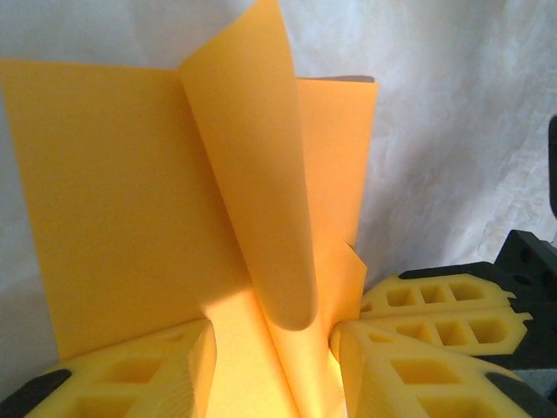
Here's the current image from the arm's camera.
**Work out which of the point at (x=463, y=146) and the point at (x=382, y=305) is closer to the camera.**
point at (x=382, y=305)

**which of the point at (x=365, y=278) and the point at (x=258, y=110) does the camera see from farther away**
point at (x=365, y=278)

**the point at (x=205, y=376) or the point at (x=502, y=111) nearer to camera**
point at (x=205, y=376)

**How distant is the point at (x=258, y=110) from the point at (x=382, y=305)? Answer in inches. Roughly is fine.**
4

